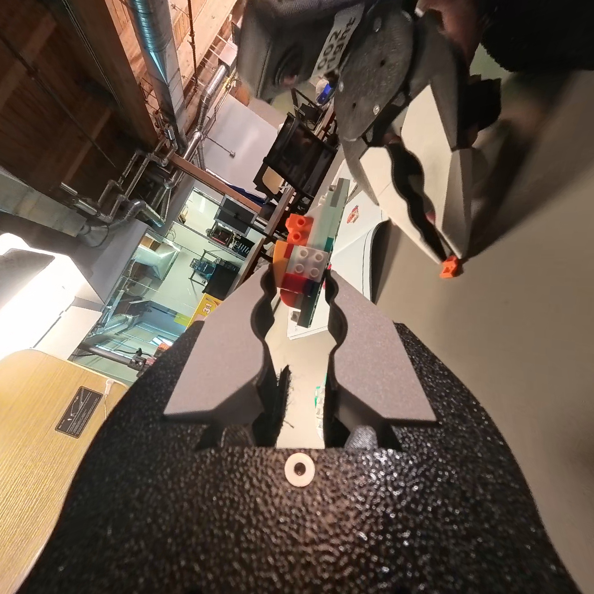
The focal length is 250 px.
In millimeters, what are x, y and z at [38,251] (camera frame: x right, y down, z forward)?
(-468, -83, 451)

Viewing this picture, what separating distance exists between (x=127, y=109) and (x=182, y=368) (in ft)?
16.071

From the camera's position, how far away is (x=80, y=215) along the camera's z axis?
3.357 m

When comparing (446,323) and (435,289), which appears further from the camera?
(435,289)

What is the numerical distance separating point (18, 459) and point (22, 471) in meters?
0.019

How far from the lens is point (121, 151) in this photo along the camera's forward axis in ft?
13.870

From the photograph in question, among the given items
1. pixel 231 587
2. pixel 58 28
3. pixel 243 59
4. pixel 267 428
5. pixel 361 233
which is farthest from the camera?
pixel 58 28

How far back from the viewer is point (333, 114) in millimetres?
2494

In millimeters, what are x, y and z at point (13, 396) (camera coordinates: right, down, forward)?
(-447, 157, 393)

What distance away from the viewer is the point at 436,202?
0.157 m

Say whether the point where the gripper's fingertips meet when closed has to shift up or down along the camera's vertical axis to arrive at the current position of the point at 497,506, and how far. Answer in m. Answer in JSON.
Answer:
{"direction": "down", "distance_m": 0.056}

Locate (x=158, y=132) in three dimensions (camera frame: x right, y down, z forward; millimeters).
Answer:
(-2441, -2898, 4384)

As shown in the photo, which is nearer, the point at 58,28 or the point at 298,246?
the point at 298,246

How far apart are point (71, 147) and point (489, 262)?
4708mm

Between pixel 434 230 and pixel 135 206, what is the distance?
17.151ft

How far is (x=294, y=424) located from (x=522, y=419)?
194 mm

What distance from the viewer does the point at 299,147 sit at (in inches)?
79.68

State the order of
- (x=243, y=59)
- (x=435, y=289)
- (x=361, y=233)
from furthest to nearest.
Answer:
1. (x=361, y=233)
2. (x=435, y=289)
3. (x=243, y=59)

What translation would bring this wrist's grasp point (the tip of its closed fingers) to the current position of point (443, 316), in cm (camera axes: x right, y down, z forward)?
(9.4, 2.7, 0.7)

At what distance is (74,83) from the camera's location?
119.26 inches

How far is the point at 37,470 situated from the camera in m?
0.374

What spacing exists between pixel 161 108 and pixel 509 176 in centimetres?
527.8

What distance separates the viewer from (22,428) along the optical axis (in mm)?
385

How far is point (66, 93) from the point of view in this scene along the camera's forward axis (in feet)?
9.845

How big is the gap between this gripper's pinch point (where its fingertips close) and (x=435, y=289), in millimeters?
100

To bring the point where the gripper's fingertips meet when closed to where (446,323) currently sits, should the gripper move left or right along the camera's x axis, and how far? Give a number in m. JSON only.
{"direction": "right", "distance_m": 0.093}

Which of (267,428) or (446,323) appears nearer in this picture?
(446,323)
